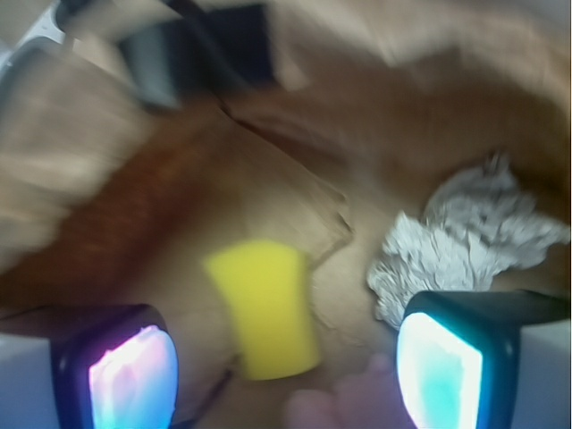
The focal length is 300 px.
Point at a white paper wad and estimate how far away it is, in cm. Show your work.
Pixel: (465, 234)
Edges: (368, 286), (534, 199)
Size in pixels = √((534 − 368)² + (286 − 199)²) = 187 px
True size ≈ 7.5 cm
Distance = focal length × true size / size in pixels = 300 × 7.5 / 187 = 12.0 cm
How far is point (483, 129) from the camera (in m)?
0.099
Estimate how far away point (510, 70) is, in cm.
6.1
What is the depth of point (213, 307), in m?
0.149
